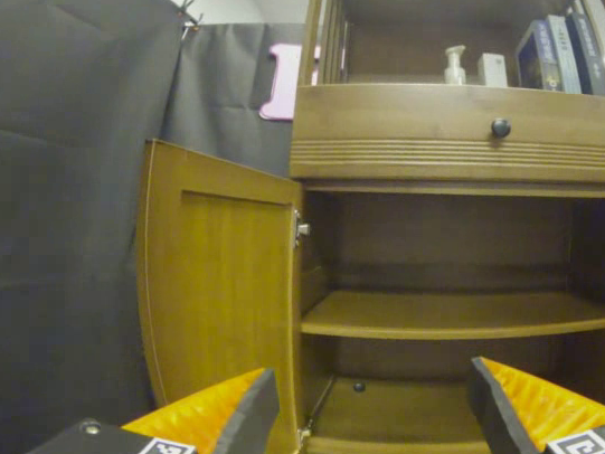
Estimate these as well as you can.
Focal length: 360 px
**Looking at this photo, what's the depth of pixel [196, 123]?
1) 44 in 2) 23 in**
1

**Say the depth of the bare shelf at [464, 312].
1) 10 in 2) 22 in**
2

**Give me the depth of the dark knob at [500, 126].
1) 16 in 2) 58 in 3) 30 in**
1

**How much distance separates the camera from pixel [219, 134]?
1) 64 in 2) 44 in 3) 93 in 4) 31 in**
2

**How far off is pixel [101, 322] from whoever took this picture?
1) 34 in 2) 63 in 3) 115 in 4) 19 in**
1

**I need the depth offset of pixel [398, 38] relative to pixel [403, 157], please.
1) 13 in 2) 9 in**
1

